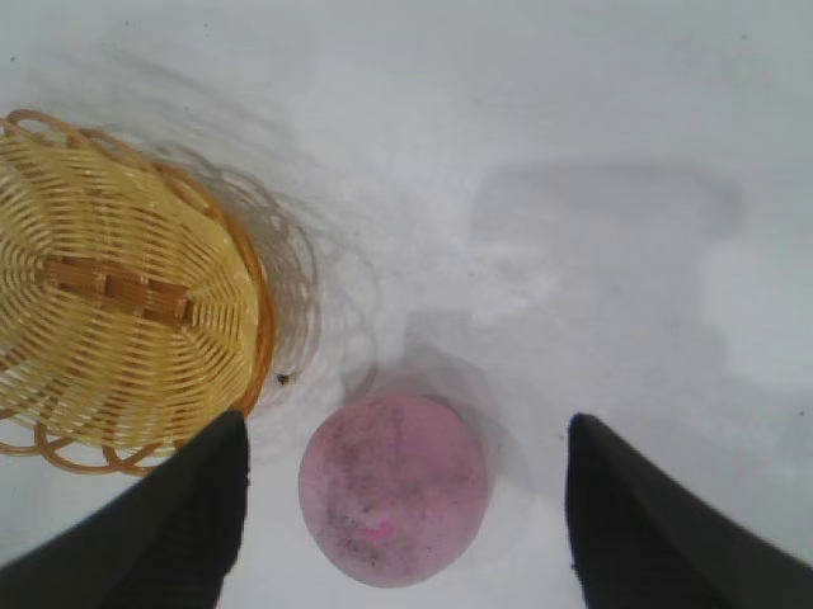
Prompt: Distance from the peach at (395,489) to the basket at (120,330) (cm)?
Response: I'd say 13.6 centimeters.

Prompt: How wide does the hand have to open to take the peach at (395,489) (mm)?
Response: I'd estimate 63 millimeters.

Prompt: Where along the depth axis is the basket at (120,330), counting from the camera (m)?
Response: Roughly 0.262 meters.

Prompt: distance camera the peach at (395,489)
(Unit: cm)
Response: Approximately 19.7 centimeters.

